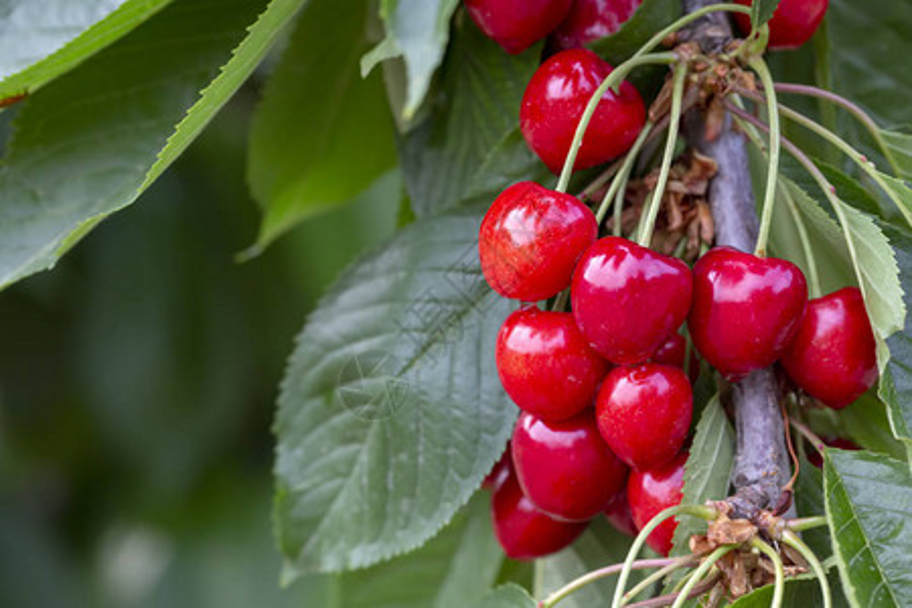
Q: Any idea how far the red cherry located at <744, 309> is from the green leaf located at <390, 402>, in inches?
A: 3.6 inches
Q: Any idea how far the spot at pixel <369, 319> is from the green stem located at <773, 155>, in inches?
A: 4.0 inches
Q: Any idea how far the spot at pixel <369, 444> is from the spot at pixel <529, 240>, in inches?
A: 3.3 inches
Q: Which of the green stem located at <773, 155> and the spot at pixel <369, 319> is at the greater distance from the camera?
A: The spot at pixel <369, 319>
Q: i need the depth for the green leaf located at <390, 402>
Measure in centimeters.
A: 37.7 centimeters
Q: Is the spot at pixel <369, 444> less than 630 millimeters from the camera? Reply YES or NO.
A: YES
